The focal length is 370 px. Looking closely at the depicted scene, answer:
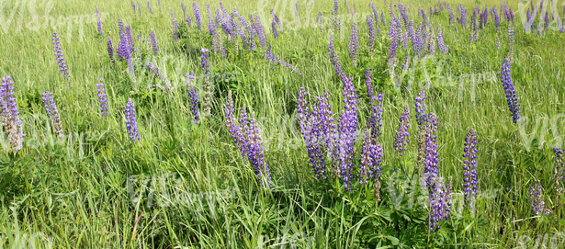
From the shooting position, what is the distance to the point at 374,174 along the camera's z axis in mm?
1755

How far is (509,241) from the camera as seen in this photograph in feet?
5.81

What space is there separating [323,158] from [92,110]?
189cm

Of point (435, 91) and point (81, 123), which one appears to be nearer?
point (81, 123)

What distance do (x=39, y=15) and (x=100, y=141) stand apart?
670cm

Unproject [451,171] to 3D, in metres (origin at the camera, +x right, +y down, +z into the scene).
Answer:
(1.03, 0.29, 2.24)

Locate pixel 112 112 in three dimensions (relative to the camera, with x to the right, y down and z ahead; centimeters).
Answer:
(-129, -9, 284)

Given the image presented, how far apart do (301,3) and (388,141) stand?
9.98 m

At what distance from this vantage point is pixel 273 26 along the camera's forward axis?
5301mm

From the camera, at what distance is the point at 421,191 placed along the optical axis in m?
1.70

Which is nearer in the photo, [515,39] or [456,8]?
[515,39]

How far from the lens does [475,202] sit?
185cm

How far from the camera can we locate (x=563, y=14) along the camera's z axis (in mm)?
9803

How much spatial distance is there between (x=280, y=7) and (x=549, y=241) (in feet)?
30.4

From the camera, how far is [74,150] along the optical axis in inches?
95.1

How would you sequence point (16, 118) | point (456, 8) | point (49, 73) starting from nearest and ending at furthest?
point (16, 118)
point (49, 73)
point (456, 8)

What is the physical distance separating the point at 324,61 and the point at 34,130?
260 centimetres

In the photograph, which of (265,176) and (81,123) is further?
(81,123)

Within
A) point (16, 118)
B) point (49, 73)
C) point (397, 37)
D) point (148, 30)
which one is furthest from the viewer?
point (148, 30)

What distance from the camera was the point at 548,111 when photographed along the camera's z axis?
9.46 ft

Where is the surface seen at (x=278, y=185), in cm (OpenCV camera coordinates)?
(-2, 35, 213)

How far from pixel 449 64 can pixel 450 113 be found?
1957 mm

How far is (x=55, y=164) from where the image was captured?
2.10m
